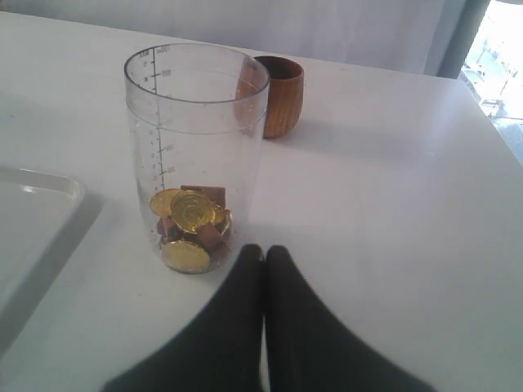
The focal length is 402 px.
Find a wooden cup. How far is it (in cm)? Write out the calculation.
Position in the image: (277, 94)
Edges: (278, 57), (287, 133)
Apparent size = sqrt((287 - 278)^2 + (133 - 57)^2) = 77 px
True size: about 8.8 cm
Distance = focal length * true size / apparent size = 402 * 8.8 / 77 = 45.9 cm
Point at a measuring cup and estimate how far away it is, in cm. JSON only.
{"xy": [197, 154], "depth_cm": 23.5}
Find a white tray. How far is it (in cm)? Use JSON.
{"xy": [33, 220], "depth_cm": 34.2}
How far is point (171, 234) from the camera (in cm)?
28.2
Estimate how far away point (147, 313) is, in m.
0.285
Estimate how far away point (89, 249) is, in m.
0.321
